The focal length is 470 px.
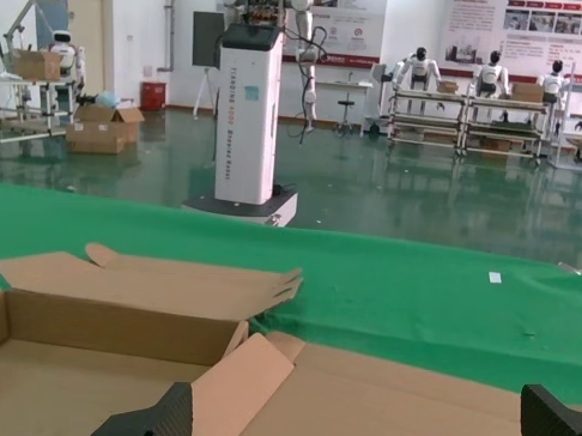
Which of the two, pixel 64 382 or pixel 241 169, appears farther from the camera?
pixel 241 169

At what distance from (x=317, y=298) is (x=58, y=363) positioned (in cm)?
29.4

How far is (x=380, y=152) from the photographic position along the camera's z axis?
554.9 cm

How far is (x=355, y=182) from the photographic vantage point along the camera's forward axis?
427.8 centimetres

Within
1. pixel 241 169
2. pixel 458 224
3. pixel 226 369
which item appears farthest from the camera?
pixel 458 224

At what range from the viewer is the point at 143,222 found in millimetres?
831

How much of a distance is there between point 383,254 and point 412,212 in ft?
9.69

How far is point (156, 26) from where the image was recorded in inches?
269.12

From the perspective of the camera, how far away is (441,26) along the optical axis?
19.922 ft

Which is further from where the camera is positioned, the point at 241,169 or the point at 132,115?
the point at 132,115

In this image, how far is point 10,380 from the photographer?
1.410 feet

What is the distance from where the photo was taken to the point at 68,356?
469mm

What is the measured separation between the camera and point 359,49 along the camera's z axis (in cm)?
634.7

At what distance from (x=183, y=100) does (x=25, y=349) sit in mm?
7053

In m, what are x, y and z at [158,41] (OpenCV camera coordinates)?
(-1.948, -2.612, 6.938)

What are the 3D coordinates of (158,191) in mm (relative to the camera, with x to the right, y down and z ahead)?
(-1033, -215, 3746)

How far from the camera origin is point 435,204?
12.548ft

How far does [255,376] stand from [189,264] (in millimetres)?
316

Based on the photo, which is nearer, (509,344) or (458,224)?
(509,344)

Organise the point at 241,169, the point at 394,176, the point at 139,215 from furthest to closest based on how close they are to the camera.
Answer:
the point at 394,176
the point at 241,169
the point at 139,215

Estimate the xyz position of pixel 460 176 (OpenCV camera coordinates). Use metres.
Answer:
(1.762, -0.431, 4.764)

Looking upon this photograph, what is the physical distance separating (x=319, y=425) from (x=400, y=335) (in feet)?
0.61

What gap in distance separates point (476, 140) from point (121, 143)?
13.901 feet
